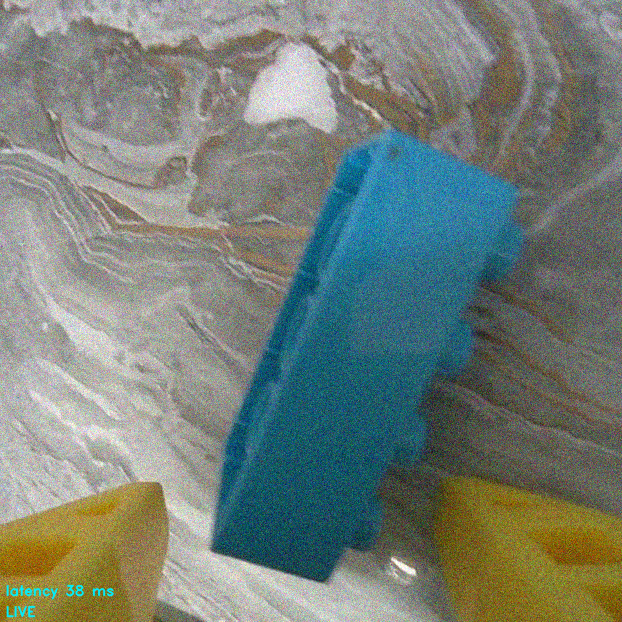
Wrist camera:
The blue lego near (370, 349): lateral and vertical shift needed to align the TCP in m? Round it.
right by 0.01, up by 0.04
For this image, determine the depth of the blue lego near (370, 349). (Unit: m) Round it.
0.07
